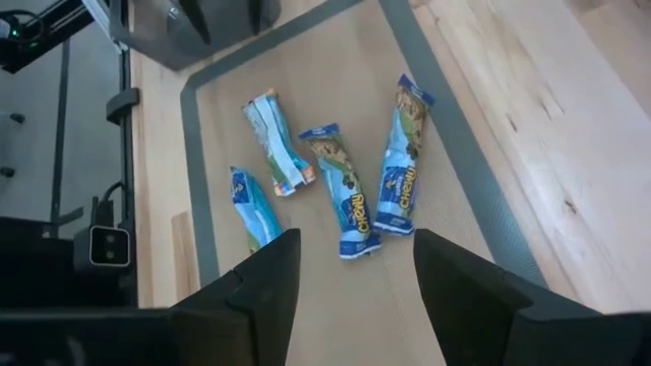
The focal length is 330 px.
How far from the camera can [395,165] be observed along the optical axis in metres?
0.27

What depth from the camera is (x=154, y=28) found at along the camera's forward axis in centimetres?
41.3

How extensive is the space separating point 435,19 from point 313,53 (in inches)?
5.19

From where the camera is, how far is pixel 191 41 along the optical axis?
405 millimetres

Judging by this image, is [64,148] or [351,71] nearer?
[351,71]

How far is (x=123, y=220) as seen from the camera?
1.288ft

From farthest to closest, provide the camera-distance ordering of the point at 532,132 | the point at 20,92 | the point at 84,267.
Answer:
the point at 20,92 → the point at 84,267 → the point at 532,132

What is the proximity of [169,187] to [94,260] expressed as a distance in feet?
0.35

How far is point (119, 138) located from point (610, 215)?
54.4cm

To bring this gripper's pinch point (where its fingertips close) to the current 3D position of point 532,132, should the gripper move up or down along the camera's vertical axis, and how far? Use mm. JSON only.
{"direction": "up", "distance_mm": 61}

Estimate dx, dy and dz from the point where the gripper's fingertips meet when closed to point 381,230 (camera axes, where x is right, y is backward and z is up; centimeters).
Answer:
(3.4, -15.7, -1.8)

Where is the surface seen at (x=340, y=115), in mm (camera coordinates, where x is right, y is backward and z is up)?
(14, -336, 71)

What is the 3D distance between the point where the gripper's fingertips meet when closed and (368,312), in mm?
189

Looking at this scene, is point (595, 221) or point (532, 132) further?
point (532, 132)

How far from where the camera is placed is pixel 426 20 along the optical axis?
1.083ft

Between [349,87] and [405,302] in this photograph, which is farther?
[349,87]

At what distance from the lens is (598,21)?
27.1 cm

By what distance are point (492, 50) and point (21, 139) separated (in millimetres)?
2736

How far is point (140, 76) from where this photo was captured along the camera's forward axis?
18.63 inches

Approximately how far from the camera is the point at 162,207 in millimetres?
389

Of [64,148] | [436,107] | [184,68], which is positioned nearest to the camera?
[436,107]

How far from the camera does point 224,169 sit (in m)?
0.37

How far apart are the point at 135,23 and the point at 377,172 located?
0.37 meters

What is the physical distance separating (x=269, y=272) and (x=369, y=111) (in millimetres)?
274

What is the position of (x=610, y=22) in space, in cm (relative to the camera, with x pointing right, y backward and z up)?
(23.3, -26.8, 13.3)

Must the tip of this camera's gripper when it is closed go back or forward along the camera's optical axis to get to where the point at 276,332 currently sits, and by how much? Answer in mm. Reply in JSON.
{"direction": "back", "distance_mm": 34}

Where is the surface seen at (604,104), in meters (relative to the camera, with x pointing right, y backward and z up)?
(0.216, -0.254, 0.063)
